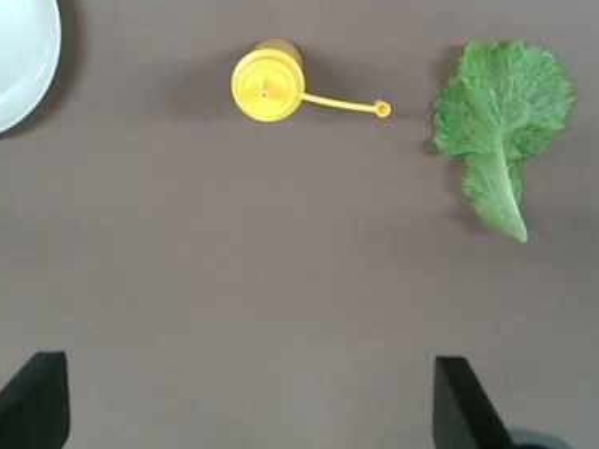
- How deep is the leaf at (x=507, y=100) relative to the fingertips, in the gripper's pointing direction in millimeters? Answer in a sentence.
- Only counting the approach direction, the leaf at (x=507, y=100) is forward of the fingertip plane by 371 mm.
- How much should the hand move in the plane at right angles to the fingers to point right at the leaf at (x=507, y=100) in millimeters? Answer in a sentence.
- The lateral and vertical move bringing the gripper in line with the leaf at (x=507, y=100) is 191 mm right and 53 mm up.
